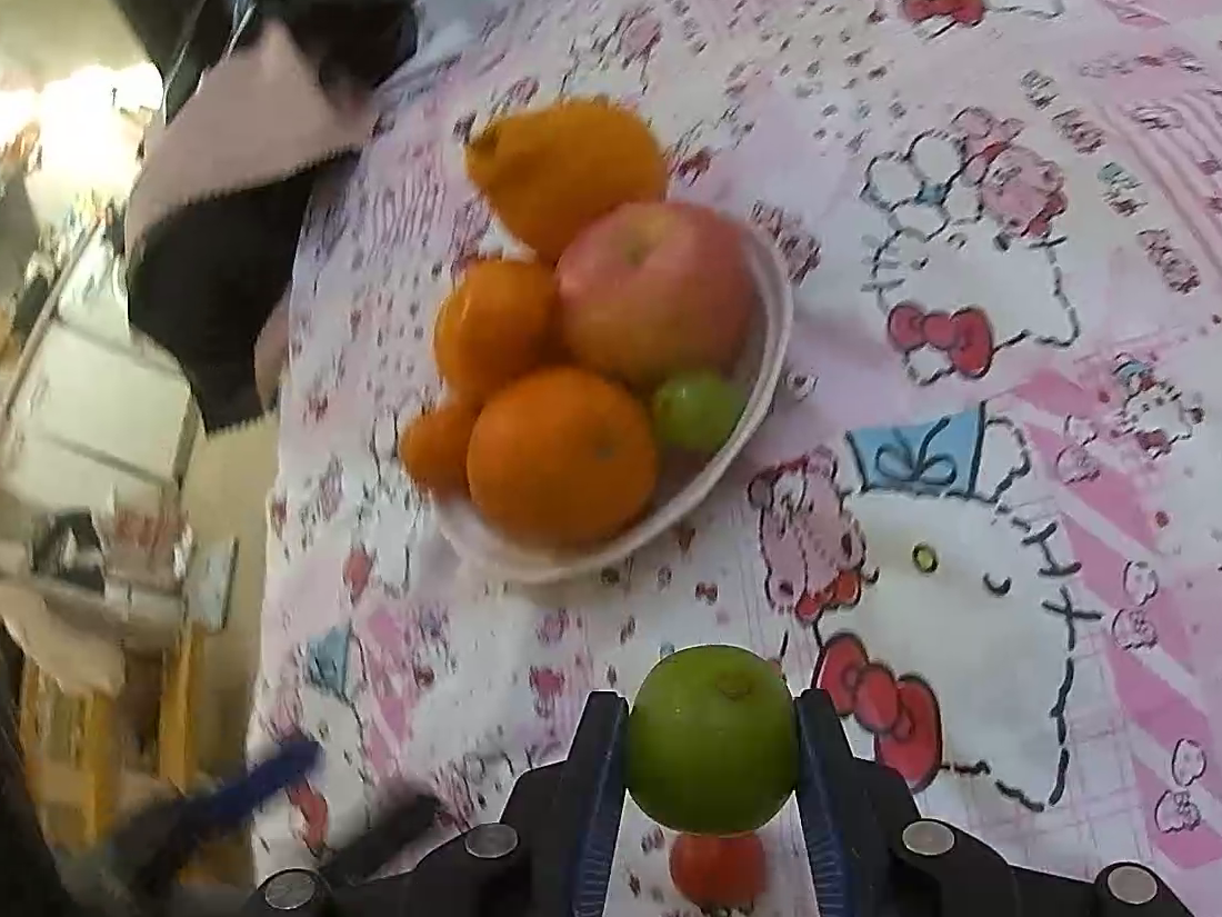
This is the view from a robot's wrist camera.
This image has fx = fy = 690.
Q1. In a top-to-bottom list of what's in the photo, would the small red tomato @ [718, 869] be placed after the pink apple?
A1. yes

Q2. Were both items moved onto the same ray from the camera without changing their distances, which would be the occluded one, the pink apple or the small green fruit @ [712, 739]?
A2. the pink apple

Q3. Treating the picture as a map oriented with north at the top, which is further south: the pink apple or the small green fruit @ [712, 739]?
A3. the small green fruit

